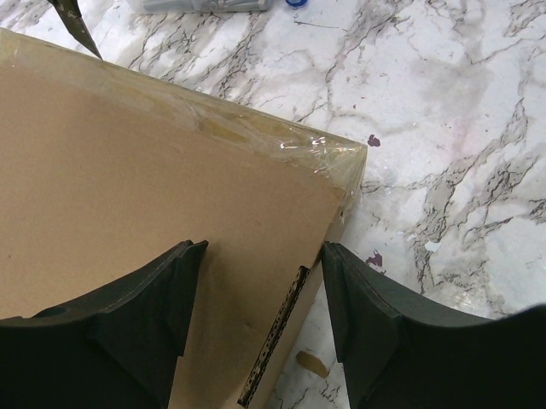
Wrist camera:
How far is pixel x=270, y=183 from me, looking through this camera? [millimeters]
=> I'd estimate 156 millimeters.
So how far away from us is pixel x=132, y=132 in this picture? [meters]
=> It's roughly 0.178 meters from the lens.
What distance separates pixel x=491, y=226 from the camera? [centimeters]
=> It's 19.2 centimeters away.
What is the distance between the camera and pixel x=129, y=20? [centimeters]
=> Somewhere near 30.0 centimeters.
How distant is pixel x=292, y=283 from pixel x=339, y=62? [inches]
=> approx 7.1 inches
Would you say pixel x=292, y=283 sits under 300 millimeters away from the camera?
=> yep
